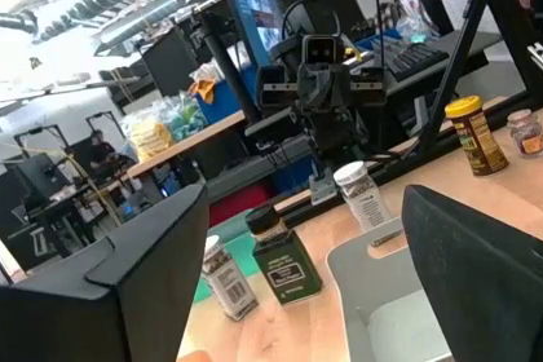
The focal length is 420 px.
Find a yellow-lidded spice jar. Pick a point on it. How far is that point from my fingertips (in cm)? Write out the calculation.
Where the fingertips would meet: at (308, 206), depth ≈ 11.0 cm
Yellow-lidded spice jar: at (463, 110), depth ≈ 56.7 cm
Forward = object depth - fingertip depth = 56.7 - 11.0 = 45.7 cm
Right of the fingertips ≈ 25.3 cm
Down from the fingertips ≈ -5.0 cm
Straight-line distance = √(forward² + right² + down²) = √(45.7² + 25.3² + (-5.0)²) = 52.5 cm
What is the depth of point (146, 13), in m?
4.963
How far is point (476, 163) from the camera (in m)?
0.587
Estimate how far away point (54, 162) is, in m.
4.088
